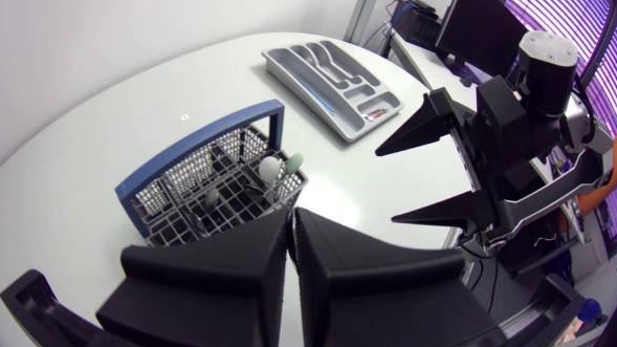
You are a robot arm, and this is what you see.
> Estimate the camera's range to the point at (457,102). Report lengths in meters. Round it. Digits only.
0.88
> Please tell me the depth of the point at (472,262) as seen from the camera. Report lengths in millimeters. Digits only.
399
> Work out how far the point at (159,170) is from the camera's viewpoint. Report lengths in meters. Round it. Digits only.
0.18
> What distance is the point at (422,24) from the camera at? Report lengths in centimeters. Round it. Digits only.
103
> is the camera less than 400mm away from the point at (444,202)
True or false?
true
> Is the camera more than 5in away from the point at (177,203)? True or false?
true
